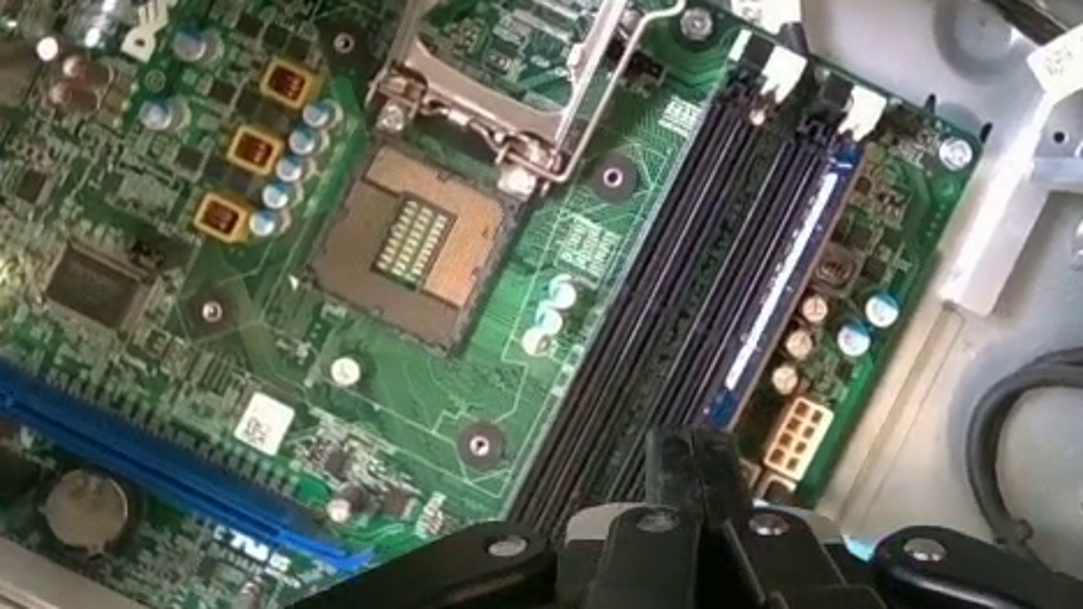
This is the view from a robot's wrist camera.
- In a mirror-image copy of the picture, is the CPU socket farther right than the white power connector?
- yes
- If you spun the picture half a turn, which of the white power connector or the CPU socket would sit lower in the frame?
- the CPU socket
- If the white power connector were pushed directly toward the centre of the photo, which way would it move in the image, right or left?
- left
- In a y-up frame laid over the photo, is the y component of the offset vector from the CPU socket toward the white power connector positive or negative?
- negative
